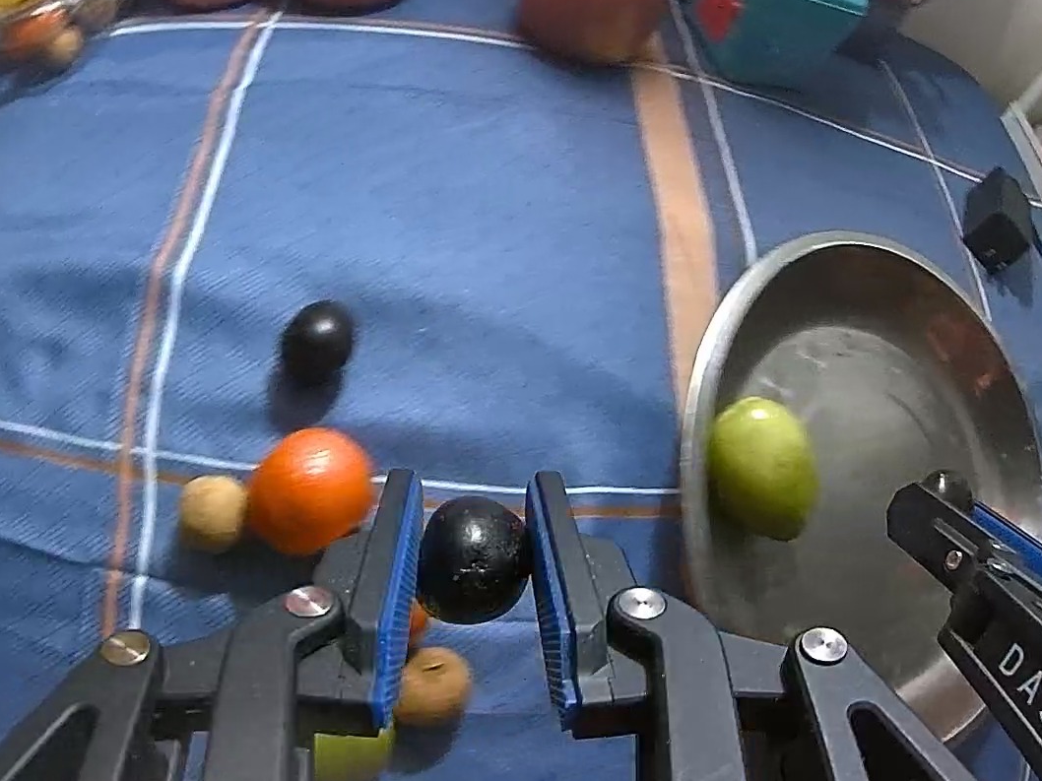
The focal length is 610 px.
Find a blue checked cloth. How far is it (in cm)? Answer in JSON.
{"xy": [61, 246], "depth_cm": 20.7}
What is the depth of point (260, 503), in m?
0.157
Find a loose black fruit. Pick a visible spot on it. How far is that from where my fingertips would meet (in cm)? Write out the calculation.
Where the fingertips would meet: at (464, 484), depth ≈ 13.1 cm
Loose black fruit: at (317, 343), depth ≈ 18.6 cm
Ahead = object depth - fingertip depth = 18.6 - 13.1 = 5.5 cm
Right of the fingertips ≈ -4.6 cm
Down from the fingertips ≈ -3.0 cm
Straight-line distance = sqrt(ahead^2 + right^2 + down^2) = sqrt(5.5^2 + (-4.6)^2 + (-3.0)^2) = 7.8 cm
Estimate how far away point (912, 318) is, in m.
0.237
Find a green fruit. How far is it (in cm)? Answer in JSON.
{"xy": [349, 758], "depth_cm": 12.8}
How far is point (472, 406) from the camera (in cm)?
20.3
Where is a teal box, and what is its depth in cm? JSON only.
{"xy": [775, 14], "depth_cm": 25.6}
